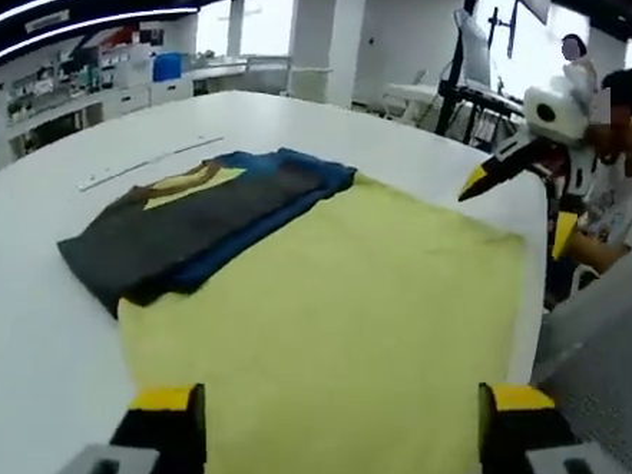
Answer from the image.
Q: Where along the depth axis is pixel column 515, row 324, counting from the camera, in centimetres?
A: I'd say 20.6cm.
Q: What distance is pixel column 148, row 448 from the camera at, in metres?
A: Roughly 0.060m.
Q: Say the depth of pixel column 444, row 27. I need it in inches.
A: Depth: 142.6in.
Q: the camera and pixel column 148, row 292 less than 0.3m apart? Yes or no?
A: Yes.
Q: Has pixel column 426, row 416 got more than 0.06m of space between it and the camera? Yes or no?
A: Yes.
